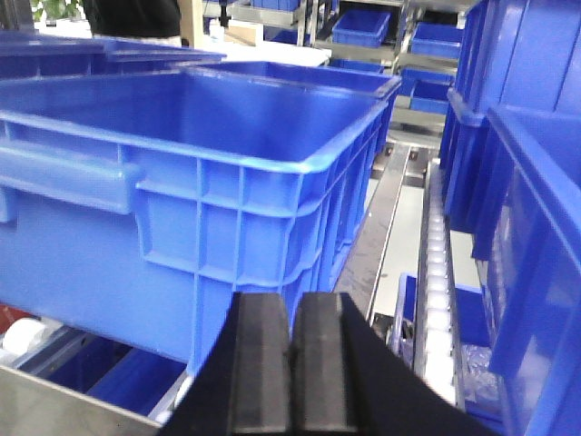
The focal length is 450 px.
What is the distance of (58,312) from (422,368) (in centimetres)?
29.7

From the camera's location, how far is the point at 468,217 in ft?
2.04

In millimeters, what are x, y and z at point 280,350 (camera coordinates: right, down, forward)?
(-2, 29, 91)

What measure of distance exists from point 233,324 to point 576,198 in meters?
0.23

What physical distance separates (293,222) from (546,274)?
15.6 centimetres

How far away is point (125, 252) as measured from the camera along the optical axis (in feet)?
0.99

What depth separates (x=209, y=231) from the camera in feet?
0.91

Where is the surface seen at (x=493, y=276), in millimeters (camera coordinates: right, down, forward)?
(195, 69, 431)

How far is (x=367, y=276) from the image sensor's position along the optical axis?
0.48 meters

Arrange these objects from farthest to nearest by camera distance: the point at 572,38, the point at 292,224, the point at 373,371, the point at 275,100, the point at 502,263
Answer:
1. the point at 275,100
2. the point at 572,38
3. the point at 502,263
4. the point at 292,224
5. the point at 373,371

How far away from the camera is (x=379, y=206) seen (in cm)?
68.0

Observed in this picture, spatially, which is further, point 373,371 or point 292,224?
point 292,224

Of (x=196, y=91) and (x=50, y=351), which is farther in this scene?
(x=196, y=91)

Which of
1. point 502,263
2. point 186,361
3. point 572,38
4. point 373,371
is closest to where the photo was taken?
point 373,371

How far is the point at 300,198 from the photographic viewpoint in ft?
0.87

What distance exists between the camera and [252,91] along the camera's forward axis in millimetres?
660

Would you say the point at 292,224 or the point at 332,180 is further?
the point at 332,180

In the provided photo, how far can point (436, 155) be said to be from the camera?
1105 millimetres

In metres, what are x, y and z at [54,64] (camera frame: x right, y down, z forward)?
(-0.334, -0.199, 0.647)

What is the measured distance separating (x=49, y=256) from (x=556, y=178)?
0.34 meters

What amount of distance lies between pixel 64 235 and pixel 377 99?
0.45 meters

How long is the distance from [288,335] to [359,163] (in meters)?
0.41

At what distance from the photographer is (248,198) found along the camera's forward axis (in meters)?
0.26
